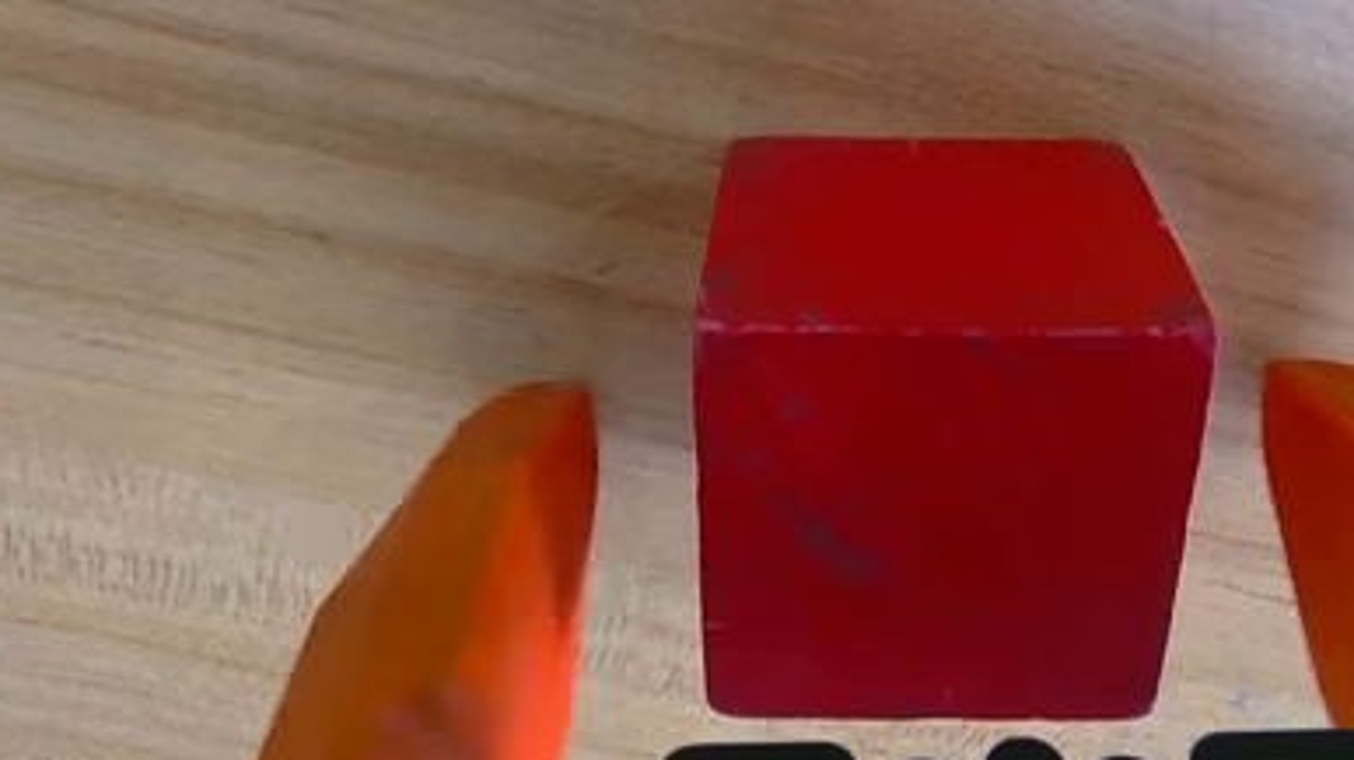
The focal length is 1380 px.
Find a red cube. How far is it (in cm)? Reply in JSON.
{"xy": [939, 495], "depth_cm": 10.8}
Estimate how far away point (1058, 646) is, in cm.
11.6
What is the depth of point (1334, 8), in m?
0.132
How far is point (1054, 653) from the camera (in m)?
0.116
